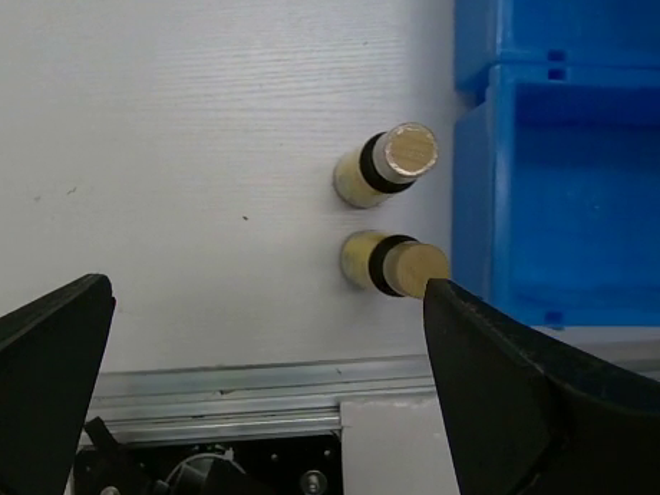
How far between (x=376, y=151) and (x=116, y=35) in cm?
24.4

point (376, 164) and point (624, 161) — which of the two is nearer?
point (376, 164)

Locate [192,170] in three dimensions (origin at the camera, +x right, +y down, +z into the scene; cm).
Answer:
(-10.4, -5.9, 41.8)

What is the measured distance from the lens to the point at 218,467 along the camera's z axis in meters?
0.396

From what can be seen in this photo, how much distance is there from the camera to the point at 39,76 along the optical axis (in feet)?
1.321

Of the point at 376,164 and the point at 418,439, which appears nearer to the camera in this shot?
the point at 376,164

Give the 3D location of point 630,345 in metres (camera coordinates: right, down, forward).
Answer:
(0.234, 0.076, 0.459)

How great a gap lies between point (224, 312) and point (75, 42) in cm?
23.4

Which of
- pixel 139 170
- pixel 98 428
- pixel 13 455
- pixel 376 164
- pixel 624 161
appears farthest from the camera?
pixel 624 161

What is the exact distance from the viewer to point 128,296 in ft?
1.362

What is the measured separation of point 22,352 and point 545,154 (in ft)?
1.386

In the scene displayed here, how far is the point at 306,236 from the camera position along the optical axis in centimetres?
42.9

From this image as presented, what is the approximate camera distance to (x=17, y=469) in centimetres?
9.8

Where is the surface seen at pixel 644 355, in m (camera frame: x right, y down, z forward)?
(0.246, 0.084, 0.462)

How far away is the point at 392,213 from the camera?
0.437 metres

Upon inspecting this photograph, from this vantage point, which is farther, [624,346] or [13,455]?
[624,346]

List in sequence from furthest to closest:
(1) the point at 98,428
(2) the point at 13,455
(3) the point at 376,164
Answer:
1. (1) the point at 98,428
2. (3) the point at 376,164
3. (2) the point at 13,455

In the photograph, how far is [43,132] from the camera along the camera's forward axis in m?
0.404

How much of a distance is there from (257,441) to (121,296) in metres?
0.150

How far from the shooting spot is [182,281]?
0.420 m

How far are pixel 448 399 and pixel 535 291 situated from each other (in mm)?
304

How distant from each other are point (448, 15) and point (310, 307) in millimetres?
250

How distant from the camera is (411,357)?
17.39 inches
